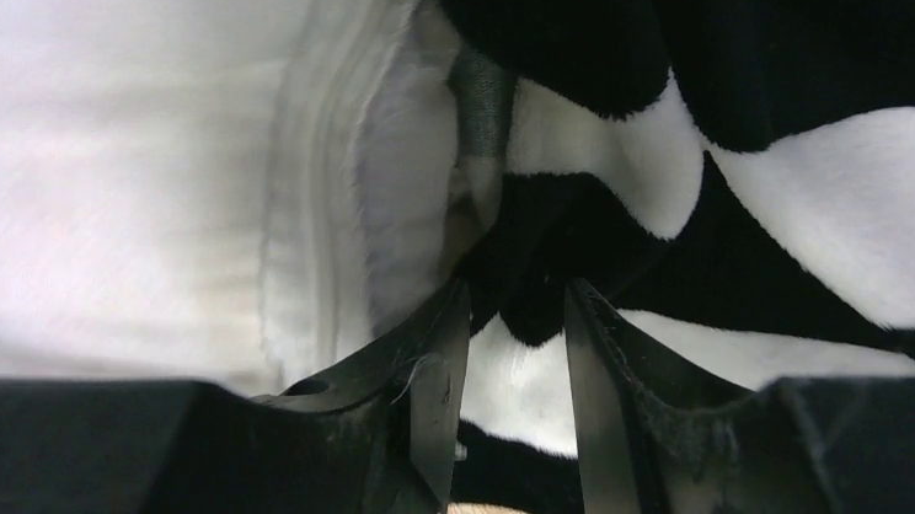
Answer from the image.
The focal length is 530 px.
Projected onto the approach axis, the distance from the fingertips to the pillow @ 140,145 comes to 0.7 centimeters.
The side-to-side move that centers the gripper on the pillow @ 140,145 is 8.4 centimeters left.
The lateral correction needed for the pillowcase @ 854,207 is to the right.
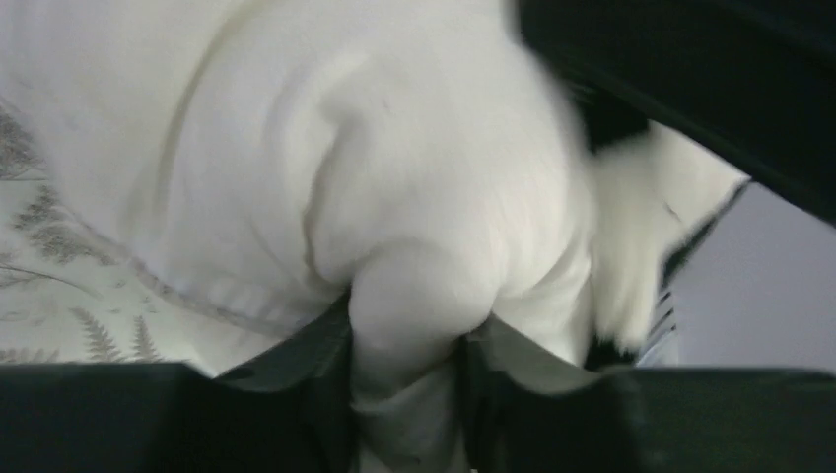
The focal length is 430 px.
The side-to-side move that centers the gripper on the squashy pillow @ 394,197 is 0.4 centimeters left.
